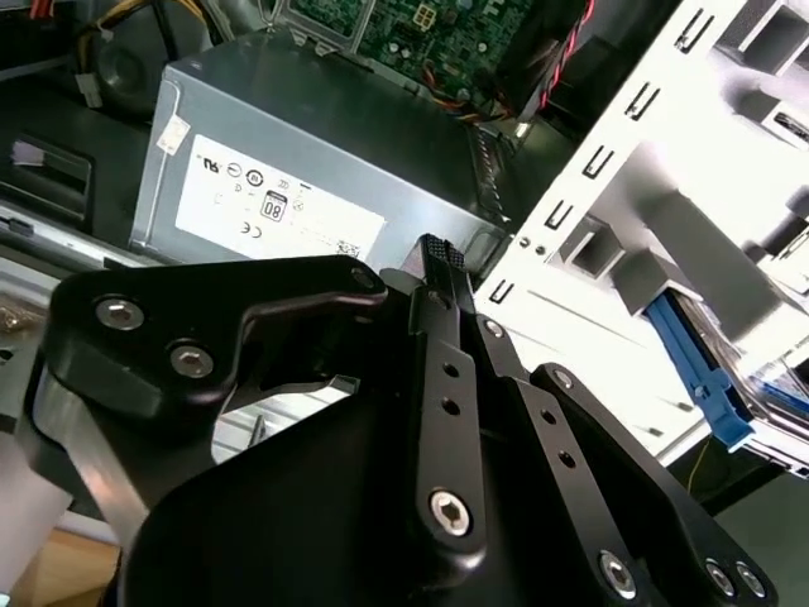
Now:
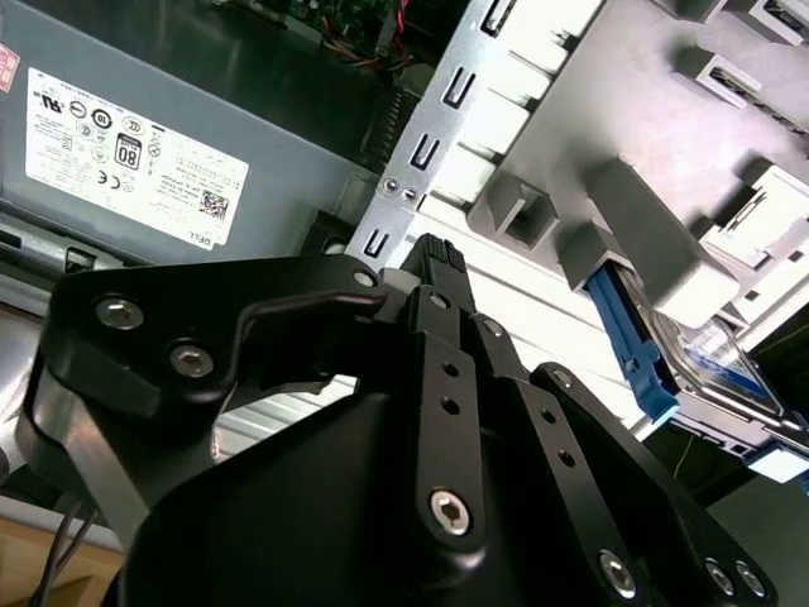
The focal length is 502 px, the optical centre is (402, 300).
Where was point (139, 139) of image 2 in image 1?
[286, 196]
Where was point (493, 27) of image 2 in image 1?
[636, 112]
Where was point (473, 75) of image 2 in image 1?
[612, 152]
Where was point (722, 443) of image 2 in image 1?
[789, 466]
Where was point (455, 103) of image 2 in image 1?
[592, 174]
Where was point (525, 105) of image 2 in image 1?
hidden
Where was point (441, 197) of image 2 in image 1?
hidden
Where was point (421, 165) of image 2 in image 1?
[554, 226]
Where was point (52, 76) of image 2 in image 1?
[216, 141]
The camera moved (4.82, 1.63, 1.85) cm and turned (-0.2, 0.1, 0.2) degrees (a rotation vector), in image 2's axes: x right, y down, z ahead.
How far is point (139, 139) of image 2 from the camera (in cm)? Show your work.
Same point in image 1: (286, 196)
Lens distortion: small
Without the rotation = (286, 196) rotated by (0.2, -0.1, -0.2) degrees = (285, 195)
Parallax in x = 285 - 139 = 146 px
Pixels from centre = 285 - 402 = -117 px
Depth = (focal length × move right - pixels from centre × move ahead) / parallax = (502 × 4.82 - (-117) × 1.85) / 146 = (2419.64 - (-216.45)) / 146 = 2636.09 / 146 = 18.1 cm
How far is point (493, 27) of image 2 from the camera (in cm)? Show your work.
Same point in image 1: (636, 112)
Lens distortion: small
Without the rotation = (636, 112) rotated by (0.2, -0.1, -0.2) degrees = (635, 109)
Parallax in x = 635 - 493 = 142 px
Pixels from centre = 635 - 402 = 233 px
Depth = (focal length × move right - pixels from centre × move ahead) / parallax = (502 × 4.82 - 233 × 1.85) / 142 = (2419.64 - 431.05) / 142 = 1988.59 / 142 = 14.0 cm
